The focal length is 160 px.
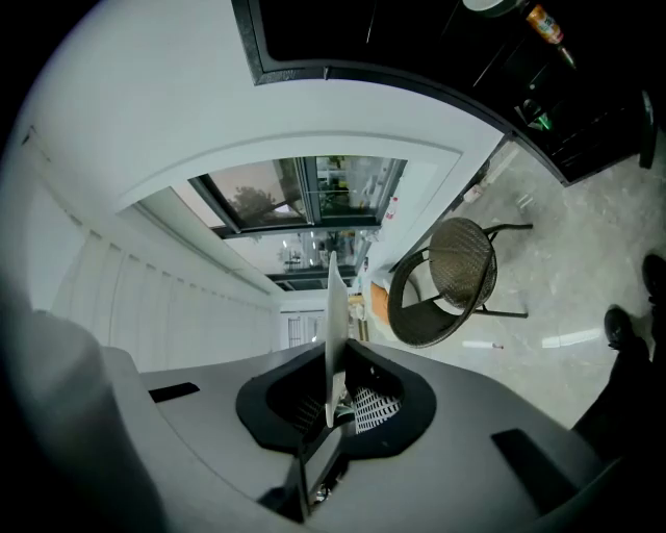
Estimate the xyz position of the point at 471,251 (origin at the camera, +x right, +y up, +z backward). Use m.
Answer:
(0.500, 0.050, -0.500)

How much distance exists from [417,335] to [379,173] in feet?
3.897

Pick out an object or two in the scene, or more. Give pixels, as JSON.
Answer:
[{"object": "plate", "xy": [336, 311]}]

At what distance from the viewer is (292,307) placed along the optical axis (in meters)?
4.071

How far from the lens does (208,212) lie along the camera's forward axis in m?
1.108

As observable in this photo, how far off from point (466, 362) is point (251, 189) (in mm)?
2060

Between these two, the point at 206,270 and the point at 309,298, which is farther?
the point at 309,298

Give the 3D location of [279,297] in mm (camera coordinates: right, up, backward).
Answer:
(-1558, -830, -3798)

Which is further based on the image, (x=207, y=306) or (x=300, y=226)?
(x=207, y=306)

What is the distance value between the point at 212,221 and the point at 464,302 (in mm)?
1934

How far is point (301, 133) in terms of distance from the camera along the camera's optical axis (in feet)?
1.586

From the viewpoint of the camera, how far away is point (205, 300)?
1870mm

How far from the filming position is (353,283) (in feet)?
11.173

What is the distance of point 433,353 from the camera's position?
1226mm

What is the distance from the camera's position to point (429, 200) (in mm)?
859

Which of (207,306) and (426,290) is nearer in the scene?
(426,290)

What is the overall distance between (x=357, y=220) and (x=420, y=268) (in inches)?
31.20

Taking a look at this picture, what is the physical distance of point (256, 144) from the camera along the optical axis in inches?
18.72
